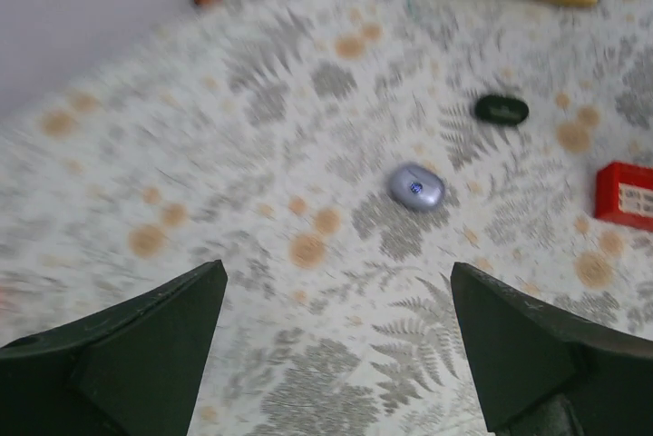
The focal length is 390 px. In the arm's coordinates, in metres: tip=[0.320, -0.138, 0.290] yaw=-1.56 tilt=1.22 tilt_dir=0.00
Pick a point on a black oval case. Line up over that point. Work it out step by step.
Black oval case: at (503, 111)
Spot straight below the gripper: (332, 329)
Error right in the picture: about 0.209 m
Error up in the picture: about 0.259 m
Picture right, in the arm's axes = (cos(yaw), sin(yaw)) = (cos(-1.56), sin(-1.56)) = (0.011, -1.000)
Picture up, in the arm's axes = (-sin(yaw), cos(yaw)) = (1.000, 0.011)
Move = error right * picture right + error up * picture up = 0.209 * (0.011, -1.000) + 0.259 * (1.000, 0.011) = (0.261, -0.206) m
New position = tip + move = (0.320, -0.138) + (0.261, -0.206) = (0.581, -0.344) m
Distance to move = sqrt(0.261^2 + (-0.206)^2) = 0.333 m
Lined up before the move (within 0.02 m)? 0.333 >= 0.02, so no
